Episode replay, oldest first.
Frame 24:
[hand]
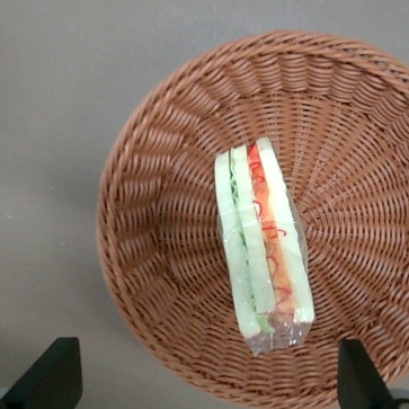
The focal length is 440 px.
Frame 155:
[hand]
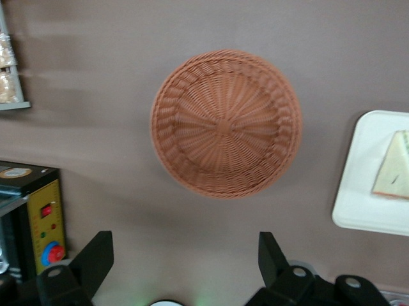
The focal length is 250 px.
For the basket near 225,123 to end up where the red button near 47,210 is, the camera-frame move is 41.4 centimetres left, 19.6 centimetres down and 6.4 centimetres forward.
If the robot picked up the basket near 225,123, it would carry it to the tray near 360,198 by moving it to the right in the frame.
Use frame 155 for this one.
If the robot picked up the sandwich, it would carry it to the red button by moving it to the left in the frame.
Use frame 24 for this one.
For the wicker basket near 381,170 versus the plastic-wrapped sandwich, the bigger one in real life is the wicker basket.
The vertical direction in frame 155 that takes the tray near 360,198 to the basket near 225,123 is up.
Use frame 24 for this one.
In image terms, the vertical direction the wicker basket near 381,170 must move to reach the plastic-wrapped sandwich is down.
